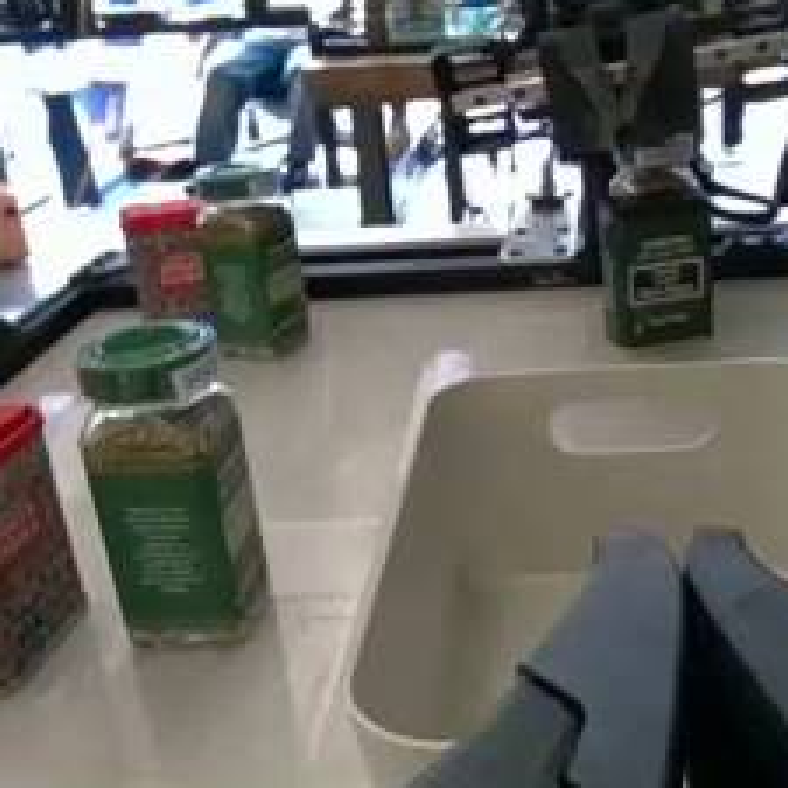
Q1. Looking at this picture, how long is the green-capped jar seen at column 159, row 439, in cm? Say it as you would aloud.
A1. twelve centimetres

Q2. Set the gripper width for the green-capped jar seen at column 159, row 439: how wide is it, in cm? Say it as you would aloud.
A2. five centimetres

Q3. Depth of the green-capped jar seen at column 159, row 439 from the viewer, in cm? Say it as you would aloud.
A3. thirty-seven centimetres

